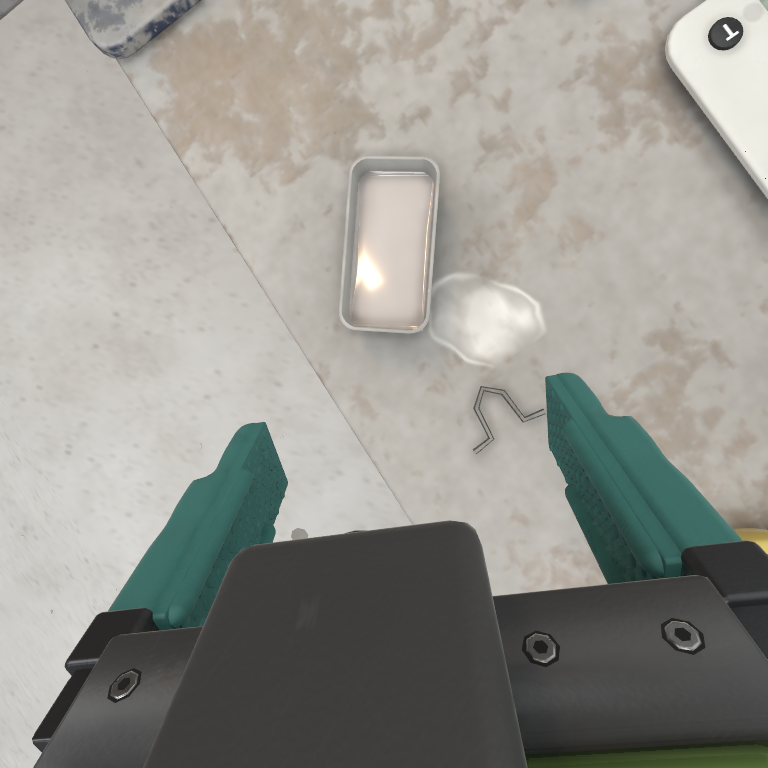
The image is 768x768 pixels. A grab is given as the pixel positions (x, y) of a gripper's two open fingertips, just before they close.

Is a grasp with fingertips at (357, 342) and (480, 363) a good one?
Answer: No

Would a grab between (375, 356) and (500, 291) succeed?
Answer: No

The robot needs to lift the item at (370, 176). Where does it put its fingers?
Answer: [[337, 256], [452, 260]]

